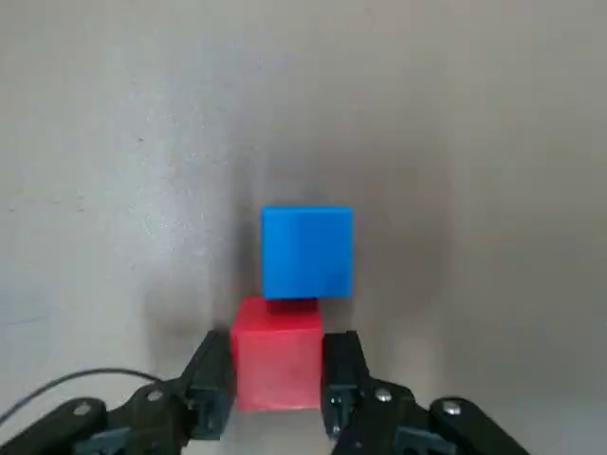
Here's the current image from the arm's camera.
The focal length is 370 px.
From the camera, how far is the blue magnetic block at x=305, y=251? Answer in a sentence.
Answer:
The distance from the camera to the blue magnetic block at x=305, y=251 comes out to 14 cm.
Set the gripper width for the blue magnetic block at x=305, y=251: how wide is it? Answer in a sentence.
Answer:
Width-wise, the blue magnetic block at x=305, y=251 comes in at 3 cm.
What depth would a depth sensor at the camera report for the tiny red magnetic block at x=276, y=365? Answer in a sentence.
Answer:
The scene depth at the tiny red magnetic block at x=276, y=365 is 13 cm.
